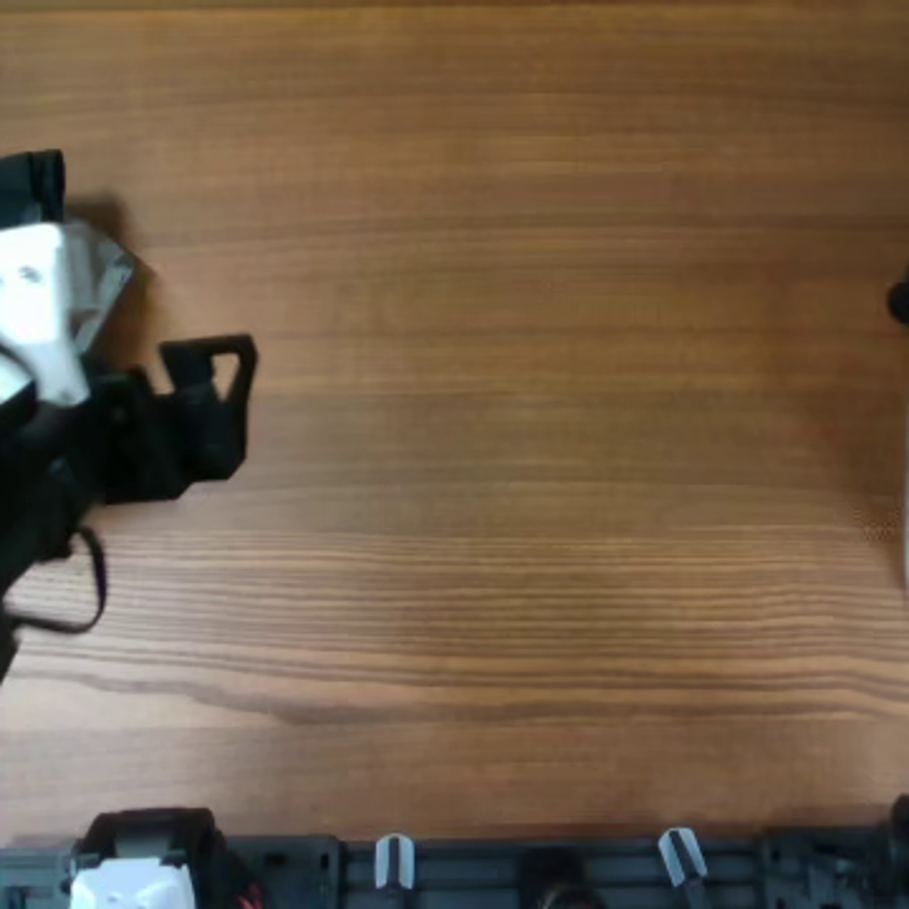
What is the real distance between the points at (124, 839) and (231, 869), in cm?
8.1
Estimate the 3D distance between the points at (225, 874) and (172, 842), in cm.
6.0
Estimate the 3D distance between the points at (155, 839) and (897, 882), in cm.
45.4
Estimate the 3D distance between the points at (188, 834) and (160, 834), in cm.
1.7
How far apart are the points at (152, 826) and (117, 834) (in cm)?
2.0
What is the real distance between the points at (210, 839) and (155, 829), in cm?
3.4
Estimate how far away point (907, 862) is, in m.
0.703
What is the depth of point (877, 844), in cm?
73.4
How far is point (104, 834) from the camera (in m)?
0.692
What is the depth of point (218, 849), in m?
0.709
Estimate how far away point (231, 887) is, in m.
0.735
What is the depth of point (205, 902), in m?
0.704
